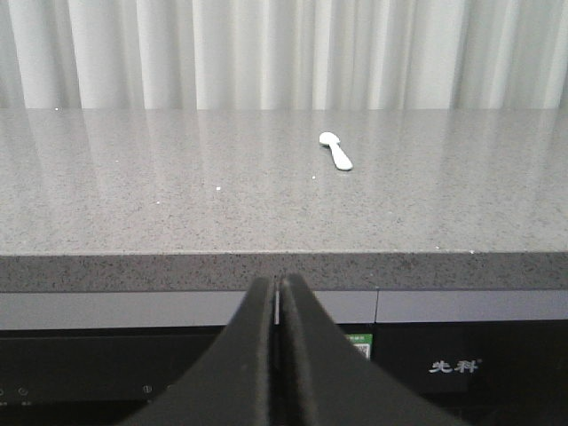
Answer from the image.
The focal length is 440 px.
| the surface at 36,193 depth from viewpoint (inches) | 20.4 |
| foreground pick, the surface at 39,95 vs the surface at 421,407 | surface at 421,407 |
| lens-to-surface at 53,262 distance (inches) | 15.5 |
| the surface at 243,360 range from camera (inches) | 3.0 |
| the surface at 415,280 distance from viewpoint (inches) | 16.1 |
| the surface at 90,358 depth from viewpoint (inches) | 17.3 |
| Distance (the surface at 36,193, the surface at 90,358) (inches) | 8.1 |
